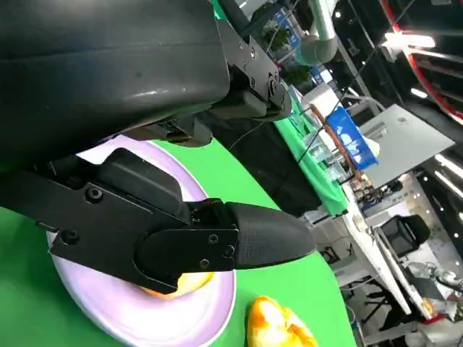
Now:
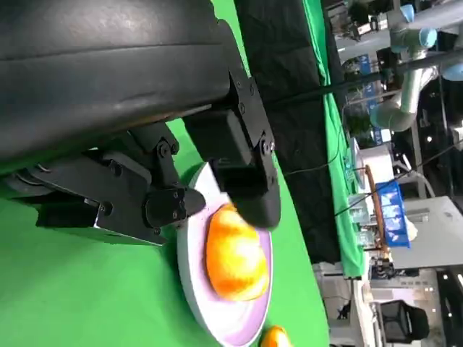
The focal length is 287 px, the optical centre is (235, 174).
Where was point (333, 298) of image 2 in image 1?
[338, 240]
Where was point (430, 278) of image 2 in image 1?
[414, 185]
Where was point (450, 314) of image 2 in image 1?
[442, 209]
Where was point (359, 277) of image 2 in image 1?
[346, 211]
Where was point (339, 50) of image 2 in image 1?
[241, 5]
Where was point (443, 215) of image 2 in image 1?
[398, 121]
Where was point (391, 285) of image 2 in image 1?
[385, 207]
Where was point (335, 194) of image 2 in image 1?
[288, 142]
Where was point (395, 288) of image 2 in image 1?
[389, 208]
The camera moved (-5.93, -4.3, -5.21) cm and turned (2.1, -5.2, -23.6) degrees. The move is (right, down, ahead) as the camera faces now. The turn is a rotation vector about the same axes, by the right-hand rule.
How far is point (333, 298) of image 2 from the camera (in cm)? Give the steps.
Match in image 1: (338, 240)
Lens distortion: small
Without the rotation = (338, 240) rotated by (-2.1, 5.2, 23.6) degrees = (330, 296)
Disparity in x = 330 - 333 = -3 px, too small to triangulate
Depth by eye ≈ 282.7 cm
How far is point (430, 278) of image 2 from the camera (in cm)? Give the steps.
Match in image 1: (414, 185)
Lens distortion: small
Without the rotation = (414, 185) rotated by (-2.1, 5.2, 23.6) degrees = (430, 278)
Disparity in x = 430 - 430 = 0 px, too small to triangulate
Depth by eye ≈ 451.0 cm
